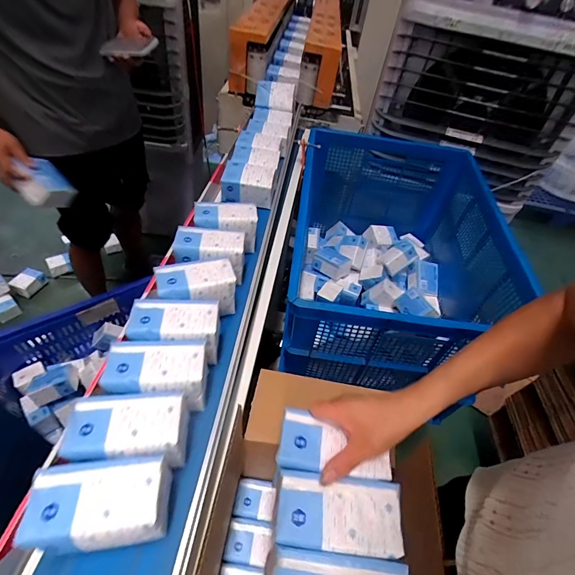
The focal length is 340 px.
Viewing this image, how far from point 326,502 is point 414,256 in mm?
1007

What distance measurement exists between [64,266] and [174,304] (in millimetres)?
1392

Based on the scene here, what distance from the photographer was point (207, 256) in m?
0.586

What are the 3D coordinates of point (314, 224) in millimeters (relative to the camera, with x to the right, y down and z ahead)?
(113, -267, 1450)

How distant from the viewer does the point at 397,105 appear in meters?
1.127

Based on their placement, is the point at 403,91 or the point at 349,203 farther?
the point at 349,203

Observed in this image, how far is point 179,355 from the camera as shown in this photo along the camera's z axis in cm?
44.6

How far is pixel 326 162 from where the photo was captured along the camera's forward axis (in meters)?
1.208

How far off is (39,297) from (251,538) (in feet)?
4.730

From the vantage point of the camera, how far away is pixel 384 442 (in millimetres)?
353

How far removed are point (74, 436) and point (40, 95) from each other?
84.7cm

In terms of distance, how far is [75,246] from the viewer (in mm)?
1212

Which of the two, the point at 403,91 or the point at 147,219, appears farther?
the point at 147,219

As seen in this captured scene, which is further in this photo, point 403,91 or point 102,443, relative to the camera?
point 403,91

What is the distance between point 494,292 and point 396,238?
19.47 inches

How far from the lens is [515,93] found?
3.128 feet

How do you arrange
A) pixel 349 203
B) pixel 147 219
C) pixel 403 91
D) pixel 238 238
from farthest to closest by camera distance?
pixel 147 219 → pixel 349 203 → pixel 403 91 → pixel 238 238

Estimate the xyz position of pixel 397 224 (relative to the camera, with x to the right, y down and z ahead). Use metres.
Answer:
(0.444, -0.253, 1.388)

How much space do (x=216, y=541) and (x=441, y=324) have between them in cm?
55.1

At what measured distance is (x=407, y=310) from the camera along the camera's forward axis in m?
1.122

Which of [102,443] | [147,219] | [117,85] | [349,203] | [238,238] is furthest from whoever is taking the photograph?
[147,219]

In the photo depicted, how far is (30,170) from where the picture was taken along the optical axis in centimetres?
81.0

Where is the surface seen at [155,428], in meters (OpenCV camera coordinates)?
(-0.145, 0.156, 0.380)
